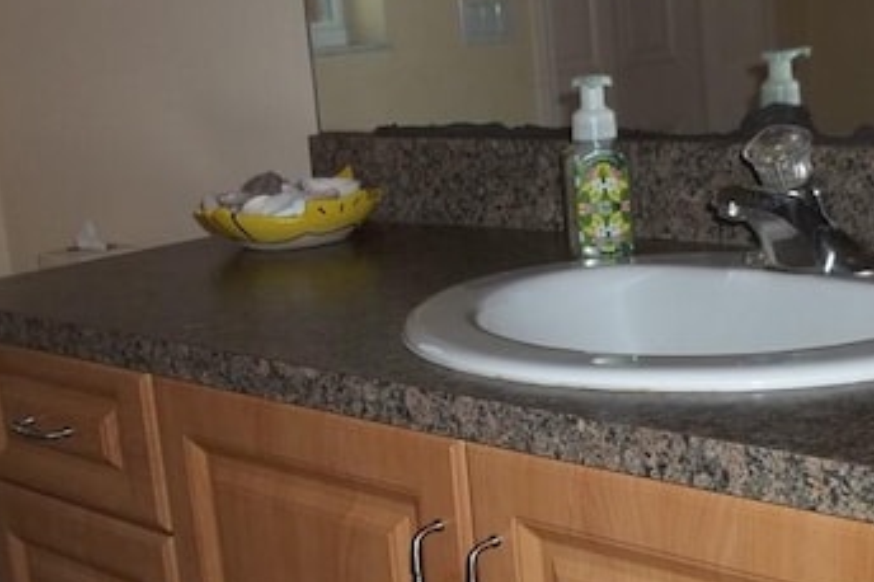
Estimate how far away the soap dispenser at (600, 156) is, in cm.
148.9
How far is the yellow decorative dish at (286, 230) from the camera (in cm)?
179.6
